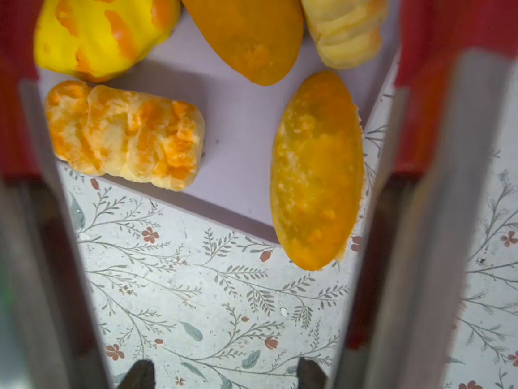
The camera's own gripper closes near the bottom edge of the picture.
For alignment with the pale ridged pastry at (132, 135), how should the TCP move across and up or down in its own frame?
Left: 6.1 cm, up: 3.6 cm.
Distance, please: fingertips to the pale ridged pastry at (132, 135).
15.7 cm.
